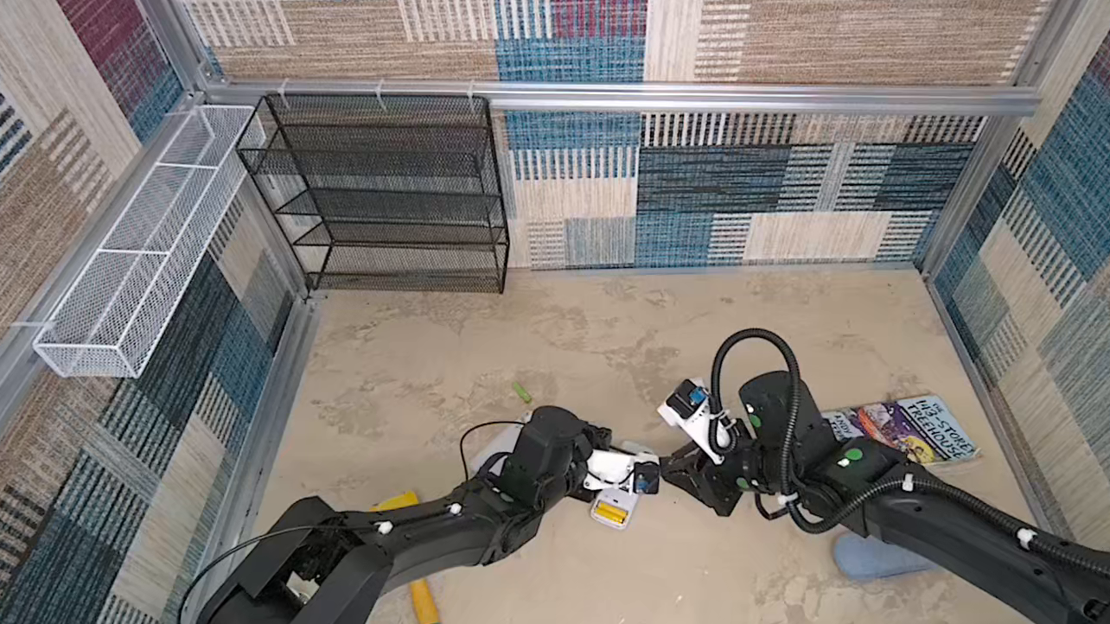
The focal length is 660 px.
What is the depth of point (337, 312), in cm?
118.1
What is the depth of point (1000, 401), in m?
1.08
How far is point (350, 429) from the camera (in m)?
1.03
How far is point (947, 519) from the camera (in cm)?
52.5
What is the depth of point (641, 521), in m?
0.93
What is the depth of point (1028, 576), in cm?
47.2
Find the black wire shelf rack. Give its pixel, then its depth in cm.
(368, 193), 113.0 cm
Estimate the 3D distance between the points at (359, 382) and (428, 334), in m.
0.14
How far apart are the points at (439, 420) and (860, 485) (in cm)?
66.0
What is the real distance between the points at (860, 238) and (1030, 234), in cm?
29.1
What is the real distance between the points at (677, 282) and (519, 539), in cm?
68.4
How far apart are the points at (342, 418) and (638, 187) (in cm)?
62.5
